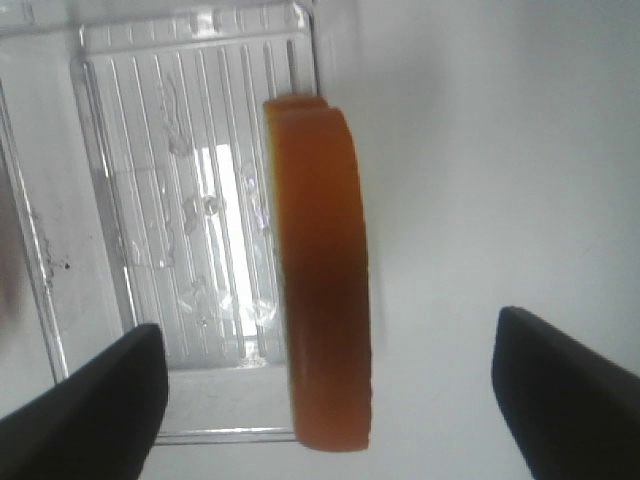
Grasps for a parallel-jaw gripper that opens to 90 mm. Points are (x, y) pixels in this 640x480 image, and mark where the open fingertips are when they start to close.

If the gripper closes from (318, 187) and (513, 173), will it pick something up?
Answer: No

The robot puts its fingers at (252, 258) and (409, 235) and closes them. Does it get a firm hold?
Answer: Yes

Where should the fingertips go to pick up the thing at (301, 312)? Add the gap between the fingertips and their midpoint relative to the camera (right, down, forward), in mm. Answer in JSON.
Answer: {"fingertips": [[255, 272], [410, 263]], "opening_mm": 44, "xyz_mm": [3, 13, 140]}

